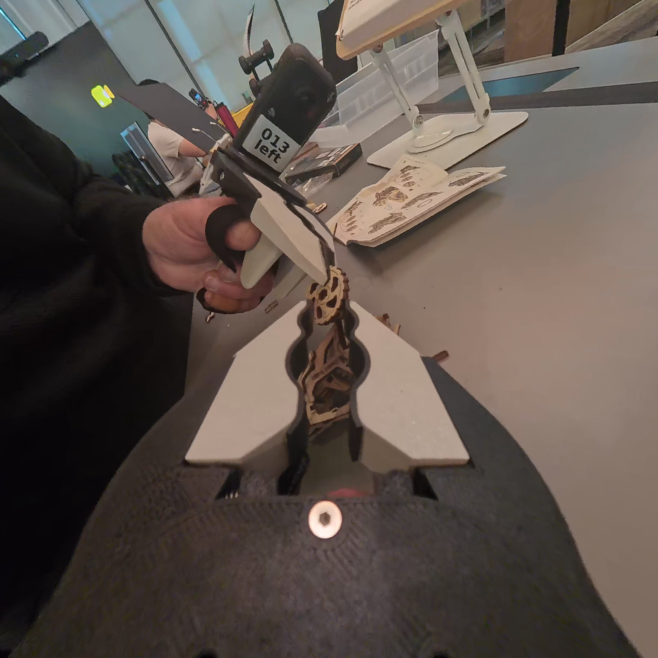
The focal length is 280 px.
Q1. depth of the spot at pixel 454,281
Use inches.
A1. approximately 9.3 inches

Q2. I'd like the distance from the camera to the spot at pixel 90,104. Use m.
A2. approximately 2.744 metres

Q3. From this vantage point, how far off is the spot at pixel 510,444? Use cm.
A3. approximately 6.7 centimetres

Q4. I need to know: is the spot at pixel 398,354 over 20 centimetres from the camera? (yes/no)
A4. no

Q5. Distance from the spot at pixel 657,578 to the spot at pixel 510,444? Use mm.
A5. approximately 102 millimetres

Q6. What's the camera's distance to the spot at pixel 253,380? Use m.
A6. approximately 0.084 metres

